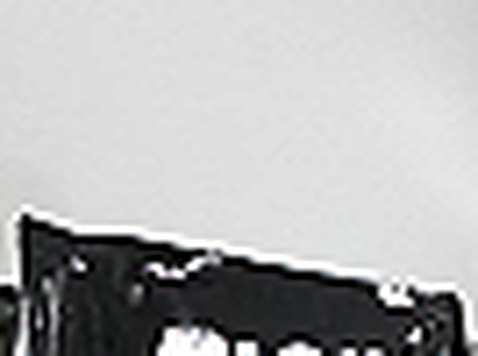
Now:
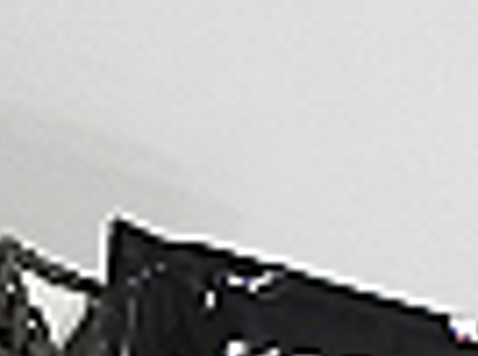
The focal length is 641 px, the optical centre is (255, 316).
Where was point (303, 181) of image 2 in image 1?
[81, 130]
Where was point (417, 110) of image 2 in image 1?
[180, 56]
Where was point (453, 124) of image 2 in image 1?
[220, 69]
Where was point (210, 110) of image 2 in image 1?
out of view
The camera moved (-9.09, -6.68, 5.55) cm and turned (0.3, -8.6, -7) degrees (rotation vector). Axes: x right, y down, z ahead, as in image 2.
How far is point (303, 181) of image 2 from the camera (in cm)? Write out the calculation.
Same point in image 1: (81, 130)
Lens distortion: small
Corrected for the turn = (81, 130) rotated by (-0.3, 8.6, 7) degrees = (204, 125)
Disparity in x = 204 - 303 = -99 px
Pixels from centre = 204 - 255 = -51 px
Depth = (focal length * move right - pixels from centre * move ahead) / disparity = (641 * (-9.09) - (-51) * 5.55) / (-99) = (-5826.69 - (-283.05)) / (-99) = -5543.64 / (-99) = 56.0 cm
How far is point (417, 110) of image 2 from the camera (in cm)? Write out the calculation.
Same point in image 1: (180, 56)
Lens distortion: small
Corrected for the turn = (180, 56) rotated by (-0.3, 8.6, 7) degrees = (308, 59)
Disparity in x = 308 - 417 = -109 px
Pixels from centre = 308 - 255 = 53 px
Depth = (focal length * move right - pixels from centre * move ahead) / disparity = (641 * (-9.09) - 53 * 5.55) / (-109) = (-5826.69 - 294.15) / (-109) = -6120.84 / (-109) = 56.2 cm
